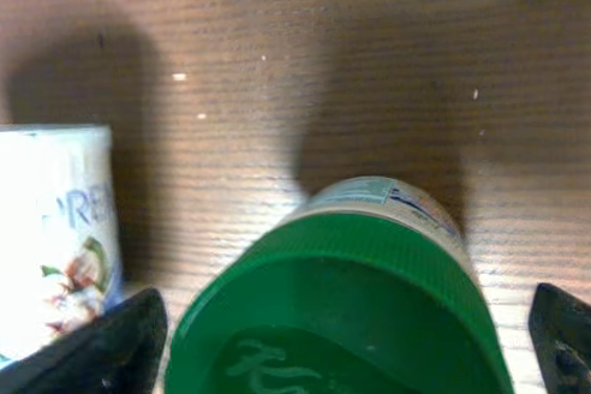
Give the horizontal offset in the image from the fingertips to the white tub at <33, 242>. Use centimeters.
9.0 left

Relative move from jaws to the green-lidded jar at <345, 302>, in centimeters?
0.1 right, 2.6 up, 2.1 back

